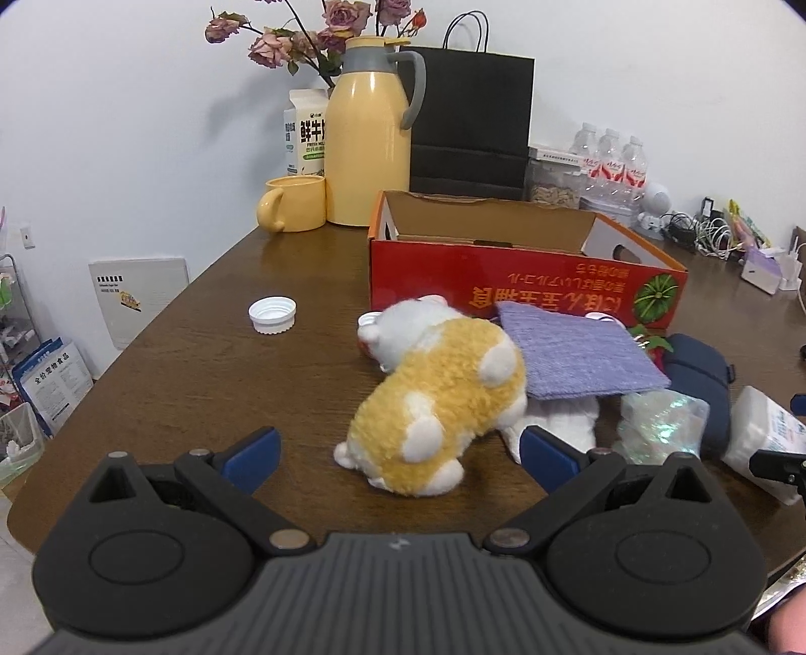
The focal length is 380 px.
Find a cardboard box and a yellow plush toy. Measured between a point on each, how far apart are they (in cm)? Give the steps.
Cardboard box: at (477, 253), depth ~ 29.3 cm
Yellow plush toy: at (454, 387), depth ~ 17.1 cm
Offset across the image ~ 9.7 cm
Depth offset = 29.3 - 17.1 = 12.2 cm
Total distance = sqrt(offset across the image**2 + depth offset**2) = sqrt(9.7**2 + 12.2**2) = 15.6 cm
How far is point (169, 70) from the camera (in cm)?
60.8
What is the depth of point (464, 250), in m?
0.291
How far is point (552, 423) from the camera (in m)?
0.211
